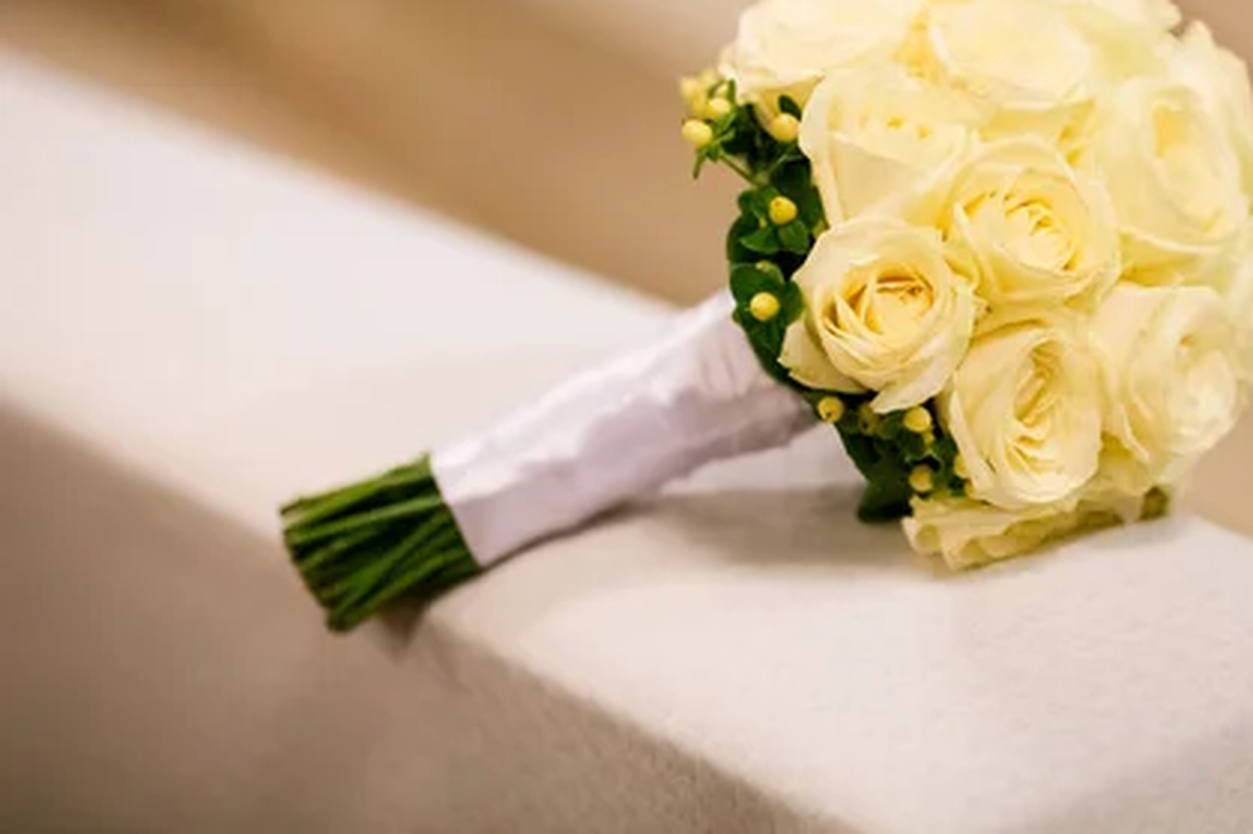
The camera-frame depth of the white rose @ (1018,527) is 1040 mm.
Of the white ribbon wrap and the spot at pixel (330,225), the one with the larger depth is the spot at pixel (330,225).
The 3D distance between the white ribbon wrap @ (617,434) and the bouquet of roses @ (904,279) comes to 131 mm.
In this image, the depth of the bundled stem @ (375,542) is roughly 1068 mm.
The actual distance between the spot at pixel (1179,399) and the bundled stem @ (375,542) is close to 267 mm.
